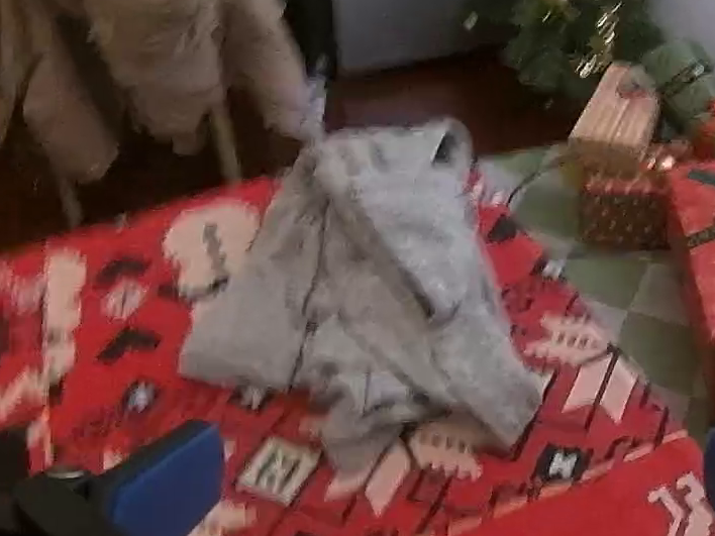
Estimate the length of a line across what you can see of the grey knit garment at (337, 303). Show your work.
Physical span ≈ 18.1 cm
Edges: (193, 328), (491, 277)
Span in pixels = √((491 - 193)² + (328 - 277)²) = 302 px
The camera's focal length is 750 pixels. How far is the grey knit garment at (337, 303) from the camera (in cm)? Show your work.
Depth = focal length × physical span / span in pixels = 750 × 18.1 / 302 = 45.0 cm
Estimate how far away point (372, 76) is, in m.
1.718
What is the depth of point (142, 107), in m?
1.104
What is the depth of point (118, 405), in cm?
38.8
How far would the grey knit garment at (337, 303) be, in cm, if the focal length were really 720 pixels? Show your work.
Depth = focal length × physical span / span in pixels = 720 × 18.1 / 302 = 43.2 cm
